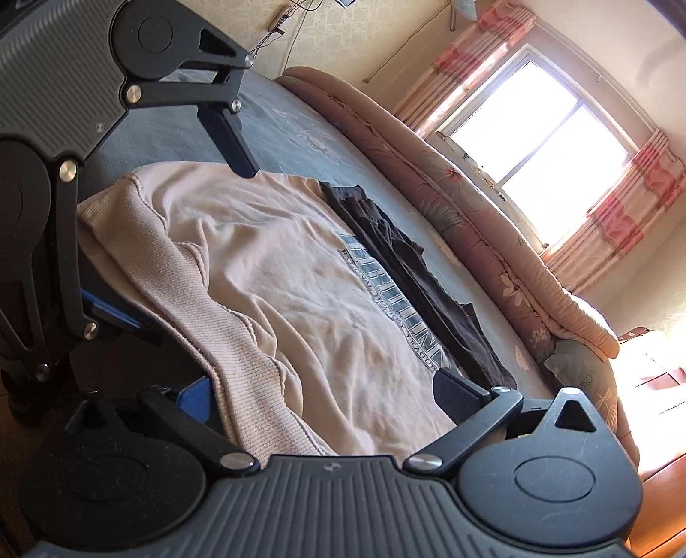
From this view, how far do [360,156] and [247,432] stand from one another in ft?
3.585

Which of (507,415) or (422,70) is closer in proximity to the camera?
(507,415)

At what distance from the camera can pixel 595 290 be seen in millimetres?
1920

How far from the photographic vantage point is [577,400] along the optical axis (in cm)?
7.1

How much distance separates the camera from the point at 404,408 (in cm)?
25.7

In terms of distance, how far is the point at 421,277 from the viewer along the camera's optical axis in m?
0.526

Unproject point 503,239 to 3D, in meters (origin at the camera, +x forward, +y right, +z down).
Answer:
(0.964, 0.584, -0.191)

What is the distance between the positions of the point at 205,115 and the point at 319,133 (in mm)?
806

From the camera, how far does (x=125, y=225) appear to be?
165 mm

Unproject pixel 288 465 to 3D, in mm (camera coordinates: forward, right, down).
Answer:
(54, -8, 32)

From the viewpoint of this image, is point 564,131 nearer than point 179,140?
No

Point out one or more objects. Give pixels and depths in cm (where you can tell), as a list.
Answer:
- pillow (575, 365): 76.1 cm
- bright window (536, 128)
- dark garment (420, 274)
- cream sweatshirt (279, 280): 26.1 cm
- blue-grey sheet (279, 128)
- rolled floral quilt (472, 223): 102.0 cm

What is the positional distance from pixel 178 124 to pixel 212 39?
28.1cm

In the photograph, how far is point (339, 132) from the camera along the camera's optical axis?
1.160 metres

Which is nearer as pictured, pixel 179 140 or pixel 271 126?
pixel 179 140

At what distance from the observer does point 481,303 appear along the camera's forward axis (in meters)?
0.784

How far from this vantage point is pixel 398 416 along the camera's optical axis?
240 mm

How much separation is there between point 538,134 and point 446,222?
2.059m
